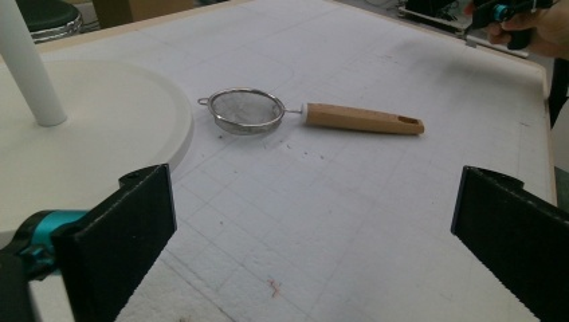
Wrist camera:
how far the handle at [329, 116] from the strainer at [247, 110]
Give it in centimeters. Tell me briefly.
The distance separating the handle at [329, 116] and the strainer at [247, 110] is roughly 8.1cm.
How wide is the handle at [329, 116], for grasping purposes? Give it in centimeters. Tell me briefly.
The true width of the handle at [329, 116] is 2.1cm.
